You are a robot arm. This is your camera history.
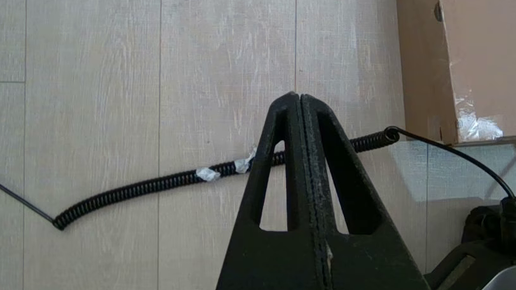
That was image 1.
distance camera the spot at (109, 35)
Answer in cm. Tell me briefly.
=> Roughly 61.3 cm.
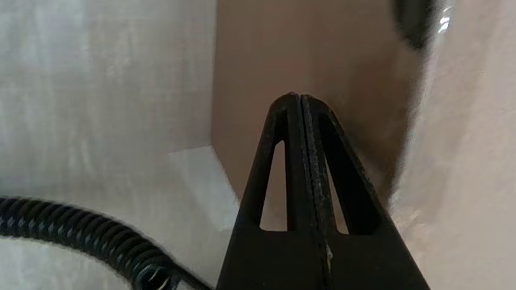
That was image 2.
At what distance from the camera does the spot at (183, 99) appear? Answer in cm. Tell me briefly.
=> Roughly 28.5 cm from the viewpoint.
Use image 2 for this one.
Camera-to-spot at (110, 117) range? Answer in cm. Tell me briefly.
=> 26.3 cm, roughly.
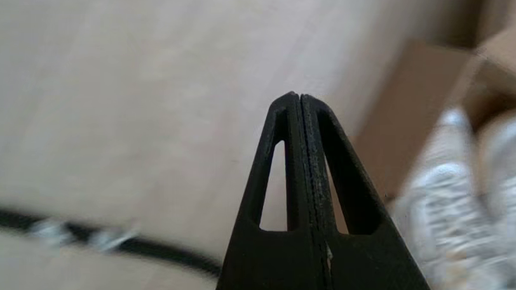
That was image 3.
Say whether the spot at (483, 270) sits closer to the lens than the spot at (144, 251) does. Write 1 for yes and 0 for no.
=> 1
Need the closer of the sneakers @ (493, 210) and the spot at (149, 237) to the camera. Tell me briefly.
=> The sneakers @ (493, 210), it seems.
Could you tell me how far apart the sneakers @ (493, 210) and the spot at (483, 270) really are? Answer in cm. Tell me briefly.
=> That's roughly 5.8 cm.
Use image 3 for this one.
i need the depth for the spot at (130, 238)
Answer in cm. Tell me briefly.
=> 46.5 cm.
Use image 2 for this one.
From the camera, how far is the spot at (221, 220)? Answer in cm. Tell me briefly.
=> It's 36.9 cm away.
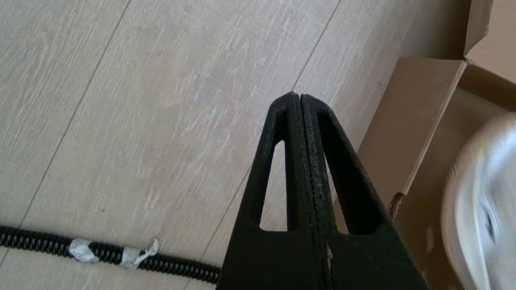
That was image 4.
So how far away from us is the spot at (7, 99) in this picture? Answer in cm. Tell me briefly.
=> 43.3 cm, roughly.
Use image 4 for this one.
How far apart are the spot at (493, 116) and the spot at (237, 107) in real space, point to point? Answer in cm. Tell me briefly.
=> I'd say 31.7 cm.
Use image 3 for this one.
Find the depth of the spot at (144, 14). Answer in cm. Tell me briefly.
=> That's 39.6 cm.
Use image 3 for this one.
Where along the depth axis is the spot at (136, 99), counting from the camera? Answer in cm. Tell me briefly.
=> It's 42.0 cm away.
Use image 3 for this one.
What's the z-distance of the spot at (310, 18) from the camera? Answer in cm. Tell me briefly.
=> Somewhere near 42.2 cm.
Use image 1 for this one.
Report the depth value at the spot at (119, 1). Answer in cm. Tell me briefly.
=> Estimated at 61.0 cm.
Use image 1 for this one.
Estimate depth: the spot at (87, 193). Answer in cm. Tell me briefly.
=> About 62.7 cm.
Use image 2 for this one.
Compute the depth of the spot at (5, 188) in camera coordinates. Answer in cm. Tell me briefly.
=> 25.5 cm from the camera.
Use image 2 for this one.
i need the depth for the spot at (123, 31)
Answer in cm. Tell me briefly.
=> Maybe 24.0 cm.
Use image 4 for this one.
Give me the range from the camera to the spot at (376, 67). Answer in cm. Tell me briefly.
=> Depth: 48.9 cm.
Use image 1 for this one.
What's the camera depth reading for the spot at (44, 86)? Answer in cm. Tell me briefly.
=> The depth is 61.8 cm.
